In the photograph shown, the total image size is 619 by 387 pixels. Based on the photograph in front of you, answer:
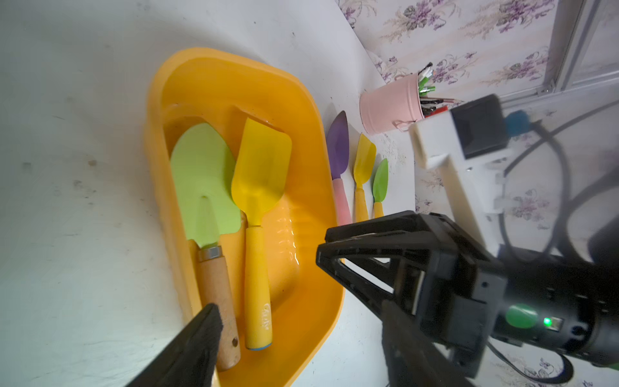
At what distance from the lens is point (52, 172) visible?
0.432 ft

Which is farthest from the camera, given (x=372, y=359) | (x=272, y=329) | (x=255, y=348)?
(x=372, y=359)

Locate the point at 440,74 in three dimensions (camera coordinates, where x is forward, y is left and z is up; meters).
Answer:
(0.649, -0.404, 0.328)

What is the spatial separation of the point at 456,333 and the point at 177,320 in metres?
0.198

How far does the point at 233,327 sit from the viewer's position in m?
0.183

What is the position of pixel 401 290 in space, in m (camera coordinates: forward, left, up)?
(0.140, -0.061, -0.060)

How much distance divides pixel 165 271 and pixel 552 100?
3.343 ft

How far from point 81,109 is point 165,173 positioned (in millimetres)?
83

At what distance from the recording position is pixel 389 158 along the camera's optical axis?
599mm

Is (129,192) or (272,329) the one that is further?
(272,329)

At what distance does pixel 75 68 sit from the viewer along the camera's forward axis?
0.142 meters

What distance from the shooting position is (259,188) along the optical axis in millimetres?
227

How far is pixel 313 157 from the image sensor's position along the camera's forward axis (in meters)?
0.247

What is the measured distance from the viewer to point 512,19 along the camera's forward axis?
487 mm

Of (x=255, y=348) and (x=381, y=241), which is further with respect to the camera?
(x=255, y=348)

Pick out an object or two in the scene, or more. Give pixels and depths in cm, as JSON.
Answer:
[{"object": "counter", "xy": [84, 234], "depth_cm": 14.0}]

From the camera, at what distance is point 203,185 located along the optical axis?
0.629ft

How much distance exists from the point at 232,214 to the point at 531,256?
0.759ft
